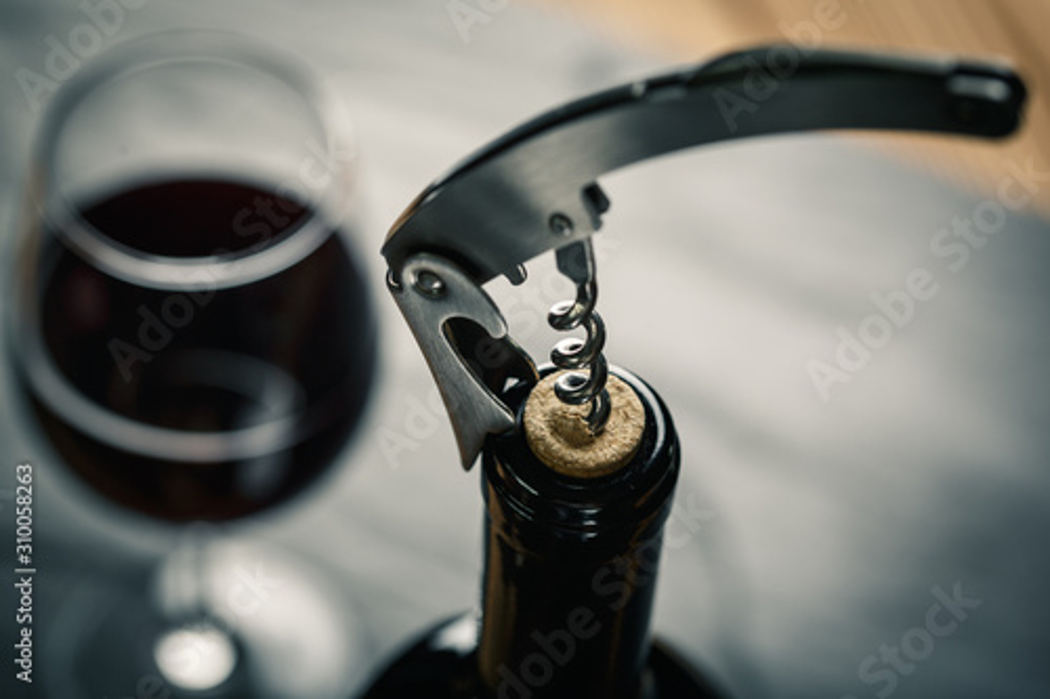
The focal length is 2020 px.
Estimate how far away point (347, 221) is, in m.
0.436
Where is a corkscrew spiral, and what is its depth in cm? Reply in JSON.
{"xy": [580, 347], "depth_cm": 31.8}
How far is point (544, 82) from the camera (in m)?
0.619
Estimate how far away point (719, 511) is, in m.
0.548
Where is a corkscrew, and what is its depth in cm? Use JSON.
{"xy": [572, 198], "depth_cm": 28.8}
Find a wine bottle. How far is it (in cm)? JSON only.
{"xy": [561, 563], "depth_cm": 32.0}
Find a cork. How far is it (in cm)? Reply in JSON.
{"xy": [574, 433], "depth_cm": 31.8}
